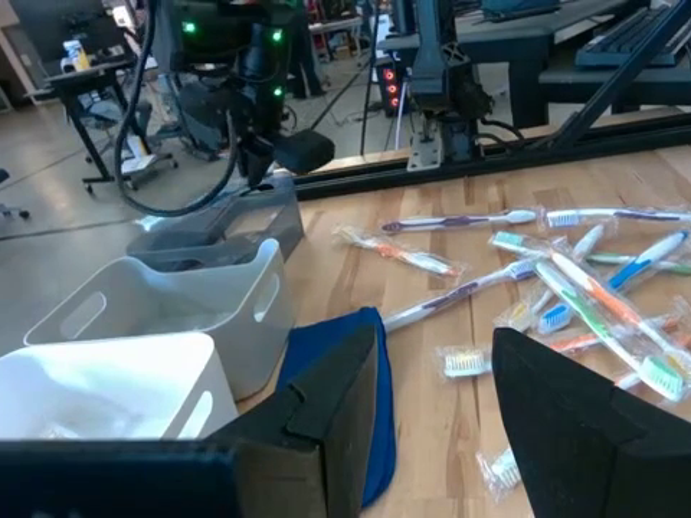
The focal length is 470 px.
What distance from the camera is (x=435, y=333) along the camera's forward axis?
403 mm

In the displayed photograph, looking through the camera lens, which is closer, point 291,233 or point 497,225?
point 497,225

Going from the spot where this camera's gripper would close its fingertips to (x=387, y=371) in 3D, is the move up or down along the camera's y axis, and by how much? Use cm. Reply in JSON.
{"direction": "down", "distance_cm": 7.0}

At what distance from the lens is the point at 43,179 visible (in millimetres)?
4901

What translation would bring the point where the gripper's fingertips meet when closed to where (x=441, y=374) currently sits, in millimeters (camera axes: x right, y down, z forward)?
(54, 71, 252)

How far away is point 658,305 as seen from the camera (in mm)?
356

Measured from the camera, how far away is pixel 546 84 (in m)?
0.842

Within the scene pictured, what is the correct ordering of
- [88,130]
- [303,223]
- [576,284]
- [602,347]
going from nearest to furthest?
[602,347] < [576,284] < [303,223] < [88,130]

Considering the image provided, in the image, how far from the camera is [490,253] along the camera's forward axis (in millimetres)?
487

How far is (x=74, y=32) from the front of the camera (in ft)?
11.662

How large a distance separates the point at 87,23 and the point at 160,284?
392.0cm

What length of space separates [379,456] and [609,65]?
2.543 ft

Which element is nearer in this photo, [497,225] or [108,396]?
[108,396]

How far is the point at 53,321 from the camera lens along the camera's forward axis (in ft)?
1.423

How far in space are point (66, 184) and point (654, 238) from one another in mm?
5118

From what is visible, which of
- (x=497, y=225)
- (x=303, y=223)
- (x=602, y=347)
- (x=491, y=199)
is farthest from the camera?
(x=303, y=223)

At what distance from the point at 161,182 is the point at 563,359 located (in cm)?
427.7

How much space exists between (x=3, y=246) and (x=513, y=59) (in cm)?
402.1

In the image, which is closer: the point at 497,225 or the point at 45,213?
the point at 497,225

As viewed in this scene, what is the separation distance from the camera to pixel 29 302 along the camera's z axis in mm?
2822

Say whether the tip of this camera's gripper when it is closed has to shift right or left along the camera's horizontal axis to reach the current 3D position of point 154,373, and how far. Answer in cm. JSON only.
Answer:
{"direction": "left", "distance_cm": 16.5}

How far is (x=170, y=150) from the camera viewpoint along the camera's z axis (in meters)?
4.434

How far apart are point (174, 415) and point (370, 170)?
548 millimetres

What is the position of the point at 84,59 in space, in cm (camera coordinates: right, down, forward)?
(-188.6, -145.0, 358.1)

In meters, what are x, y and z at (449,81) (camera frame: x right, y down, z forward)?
(0.141, -0.240, 0.617)

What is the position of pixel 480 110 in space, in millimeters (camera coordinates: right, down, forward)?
(192, -212, 646)

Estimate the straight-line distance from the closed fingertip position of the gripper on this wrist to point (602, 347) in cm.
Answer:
29.0
